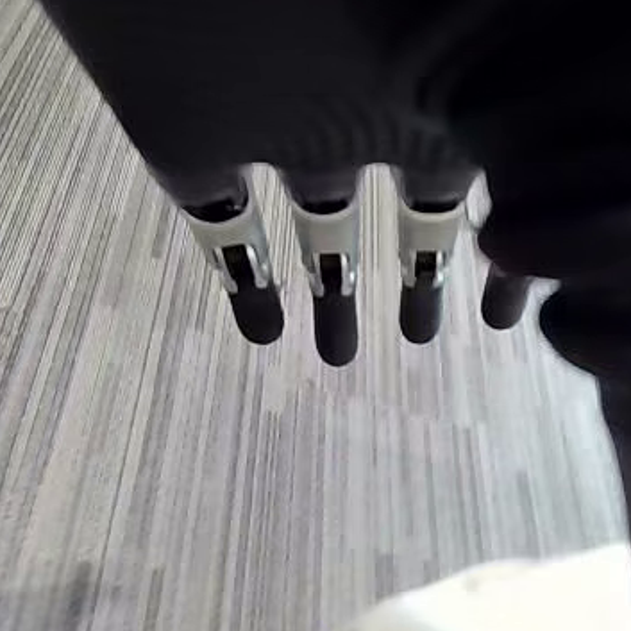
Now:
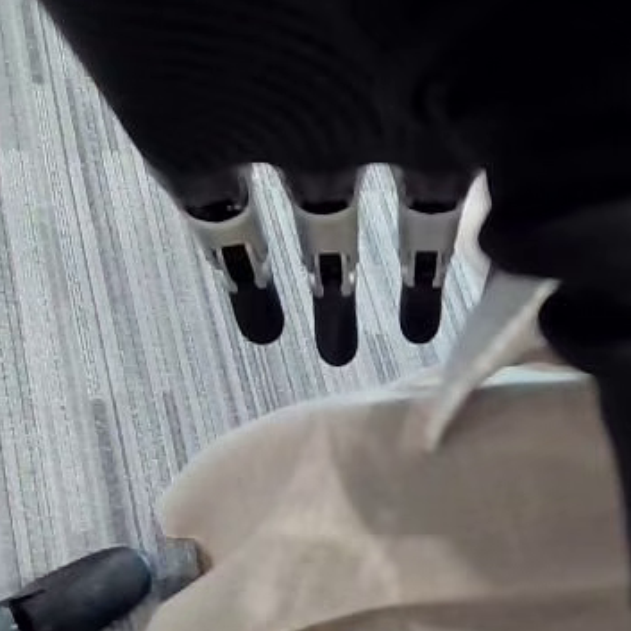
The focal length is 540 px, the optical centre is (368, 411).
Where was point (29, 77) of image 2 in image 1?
[145, 247]
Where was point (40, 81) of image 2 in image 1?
[153, 252]
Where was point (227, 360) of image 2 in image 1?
[229, 547]
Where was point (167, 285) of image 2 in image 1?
[197, 456]
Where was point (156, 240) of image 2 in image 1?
[202, 411]
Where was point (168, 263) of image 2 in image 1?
[206, 436]
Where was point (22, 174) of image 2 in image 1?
[105, 326]
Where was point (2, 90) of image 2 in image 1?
[118, 252]
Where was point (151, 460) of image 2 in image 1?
out of view
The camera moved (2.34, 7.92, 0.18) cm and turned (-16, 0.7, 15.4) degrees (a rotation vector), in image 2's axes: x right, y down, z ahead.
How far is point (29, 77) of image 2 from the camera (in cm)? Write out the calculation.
In image 1: (145, 247)
Lens distortion: small
Without the rotation = (145, 247) rotated by (16, -0.7, -15.4) degrees = (48, 142)
Parallax in y = 142 - 77 = 65 px
Pixels from centre = 142 - 411 = -269 px
Depth = (focal length * move down - pixels from centre * move ahead) / parallax = (540 * 7.92 - (-269) * 0.18) / 65 = (4276.8 - (-48.42)) / 65 = 4325.22 / 65 = 66.5 cm
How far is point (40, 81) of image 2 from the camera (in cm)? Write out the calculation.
In image 1: (153, 252)
Lens distortion: small
Without the rotation = (153, 252) rotated by (16, -0.7, -15.4) degrees = (59, 145)
Parallax in y = 145 - 81 = 64 px
Pixels from centre = 145 - 411 = -266 px
Depth = (focal length * move down - pixels from centre * move ahead) / parallax = (540 * 7.92 - (-266) * 0.18) / 64 = (4276.8 - (-47.88)) / 64 = 4324.68 / 64 = 67.6 cm
